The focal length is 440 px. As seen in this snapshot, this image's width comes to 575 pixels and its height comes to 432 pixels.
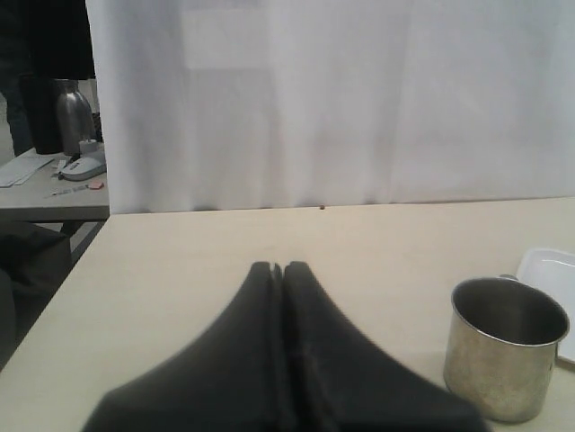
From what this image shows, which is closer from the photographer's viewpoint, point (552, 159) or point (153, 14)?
point (153, 14)

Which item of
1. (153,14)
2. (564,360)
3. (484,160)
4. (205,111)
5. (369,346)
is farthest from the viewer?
(484,160)

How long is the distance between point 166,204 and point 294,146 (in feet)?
0.691

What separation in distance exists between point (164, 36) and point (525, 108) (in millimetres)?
512

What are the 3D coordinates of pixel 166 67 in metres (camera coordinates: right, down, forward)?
(-0.157, -0.169, 0.585)

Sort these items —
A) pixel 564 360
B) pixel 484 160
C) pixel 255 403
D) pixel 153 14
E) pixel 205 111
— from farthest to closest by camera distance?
pixel 484 160 > pixel 205 111 > pixel 153 14 > pixel 564 360 > pixel 255 403

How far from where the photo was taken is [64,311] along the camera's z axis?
0.465 m

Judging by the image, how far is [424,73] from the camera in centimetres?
61.3

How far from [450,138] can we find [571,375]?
363 mm

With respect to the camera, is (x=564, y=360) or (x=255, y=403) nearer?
(x=255, y=403)

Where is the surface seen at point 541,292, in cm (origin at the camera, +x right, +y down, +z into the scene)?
(20.0, 7.6, 35.0)

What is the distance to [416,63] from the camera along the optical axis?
0.607m

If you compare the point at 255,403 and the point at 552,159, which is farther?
the point at 552,159

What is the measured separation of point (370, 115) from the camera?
2.068ft

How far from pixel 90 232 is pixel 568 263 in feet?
2.398

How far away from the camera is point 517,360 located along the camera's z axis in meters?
0.316

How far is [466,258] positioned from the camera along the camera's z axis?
548mm

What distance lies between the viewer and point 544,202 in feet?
2.244

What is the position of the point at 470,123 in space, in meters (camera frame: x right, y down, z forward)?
(0.268, -0.104, 0.648)

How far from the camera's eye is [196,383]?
60mm

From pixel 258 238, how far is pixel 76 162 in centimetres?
43.5

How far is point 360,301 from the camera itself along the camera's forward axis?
1.559ft

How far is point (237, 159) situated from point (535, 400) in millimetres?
451
